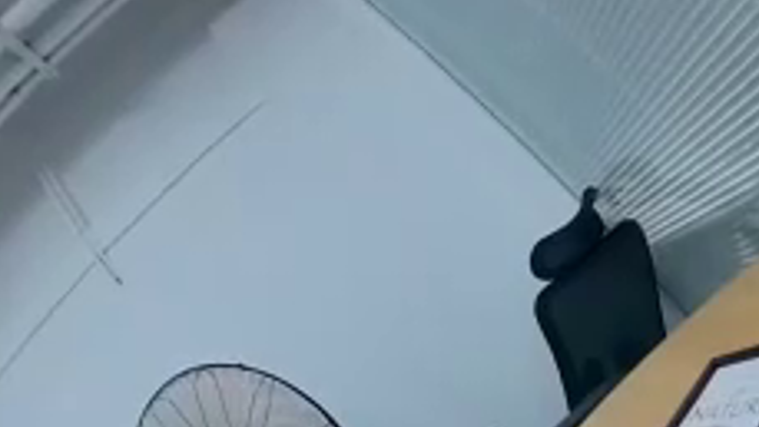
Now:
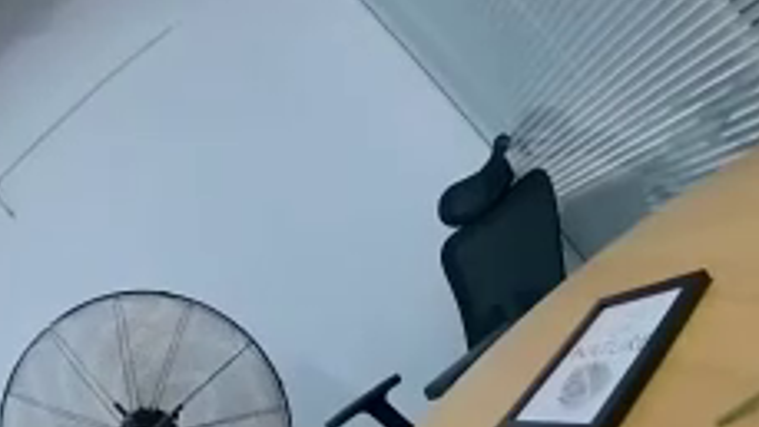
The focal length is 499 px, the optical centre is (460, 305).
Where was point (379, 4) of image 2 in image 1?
[457, 68]
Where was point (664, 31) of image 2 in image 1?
[747, 76]
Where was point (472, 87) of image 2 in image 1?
[555, 143]
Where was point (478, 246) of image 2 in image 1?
[572, 299]
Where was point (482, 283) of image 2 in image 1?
[577, 336]
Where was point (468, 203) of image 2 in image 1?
[560, 256]
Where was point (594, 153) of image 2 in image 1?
[684, 200]
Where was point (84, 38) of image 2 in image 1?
[178, 117]
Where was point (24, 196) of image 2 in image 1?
[130, 267]
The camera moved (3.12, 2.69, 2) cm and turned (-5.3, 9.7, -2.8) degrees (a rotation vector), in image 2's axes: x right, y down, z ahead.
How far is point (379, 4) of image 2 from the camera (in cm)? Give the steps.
Match in image 1: (457, 68)
Lens distortion: too large to triangulate
Estimated depth: about 134.0 cm
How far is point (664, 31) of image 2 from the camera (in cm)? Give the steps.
Match in image 1: (747, 76)
Lens distortion: too large to triangulate
Estimated depth: about 73.1 cm
